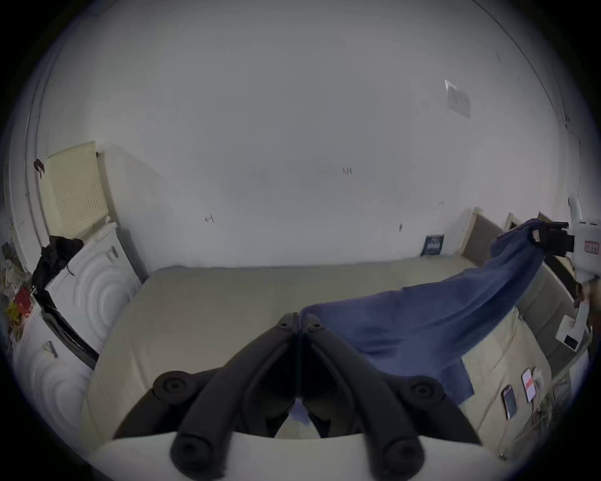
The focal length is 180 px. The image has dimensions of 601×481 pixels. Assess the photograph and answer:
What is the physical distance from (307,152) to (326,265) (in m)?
0.551

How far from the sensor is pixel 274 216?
2.607ft

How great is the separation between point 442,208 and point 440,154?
31.5 cm

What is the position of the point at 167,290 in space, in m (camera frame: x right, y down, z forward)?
(-0.648, 0.238, 0.687)

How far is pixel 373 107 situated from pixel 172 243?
119.7 centimetres

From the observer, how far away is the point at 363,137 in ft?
2.075

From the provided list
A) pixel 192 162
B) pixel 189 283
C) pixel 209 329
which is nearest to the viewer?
pixel 209 329

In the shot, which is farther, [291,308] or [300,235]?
[300,235]

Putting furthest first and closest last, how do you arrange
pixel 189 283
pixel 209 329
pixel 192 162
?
pixel 189 283 > pixel 192 162 > pixel 209 329

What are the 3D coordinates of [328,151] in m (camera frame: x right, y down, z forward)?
(0.115, -0.369, 0.661)

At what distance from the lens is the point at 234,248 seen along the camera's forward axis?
0.864 metres

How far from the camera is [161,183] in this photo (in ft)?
2.180

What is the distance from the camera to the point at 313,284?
767 millimetres

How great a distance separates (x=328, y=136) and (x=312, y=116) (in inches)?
4.00

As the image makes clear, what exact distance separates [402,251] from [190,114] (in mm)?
1281

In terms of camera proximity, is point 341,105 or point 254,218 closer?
point 341,105

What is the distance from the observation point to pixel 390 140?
635 millimetres

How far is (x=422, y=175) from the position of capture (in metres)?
0.713

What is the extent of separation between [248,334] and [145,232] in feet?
2.819

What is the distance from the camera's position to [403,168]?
697 mm

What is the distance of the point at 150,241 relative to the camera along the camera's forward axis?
81.4cm

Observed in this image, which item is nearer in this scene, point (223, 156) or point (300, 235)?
point (223, 156)

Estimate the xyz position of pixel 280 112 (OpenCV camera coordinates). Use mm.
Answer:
(-80, -505, 574)
